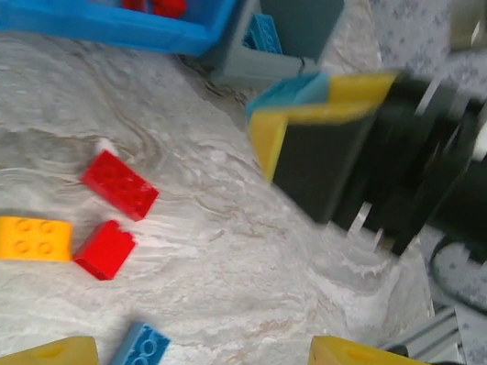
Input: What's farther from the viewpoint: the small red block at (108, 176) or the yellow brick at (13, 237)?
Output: The small red block.
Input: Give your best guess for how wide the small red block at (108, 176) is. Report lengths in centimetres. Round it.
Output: About 3 centimetres.
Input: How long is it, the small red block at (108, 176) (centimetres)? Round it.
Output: About 6 centimetres.
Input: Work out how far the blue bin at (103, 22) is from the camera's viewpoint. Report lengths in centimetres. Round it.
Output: About 30 centimetres.
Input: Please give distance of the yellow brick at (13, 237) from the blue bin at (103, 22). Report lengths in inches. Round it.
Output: About 7 inches.
